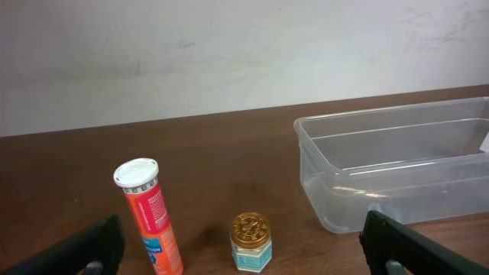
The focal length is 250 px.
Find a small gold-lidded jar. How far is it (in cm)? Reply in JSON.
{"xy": [250, 228], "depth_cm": 24.4}
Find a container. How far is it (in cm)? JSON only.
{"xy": [364, 160], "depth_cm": 39.4}
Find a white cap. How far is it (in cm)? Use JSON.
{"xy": [136, 172], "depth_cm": 19.7}
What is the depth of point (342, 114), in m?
0.350
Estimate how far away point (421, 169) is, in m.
0.252
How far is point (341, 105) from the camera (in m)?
0.627
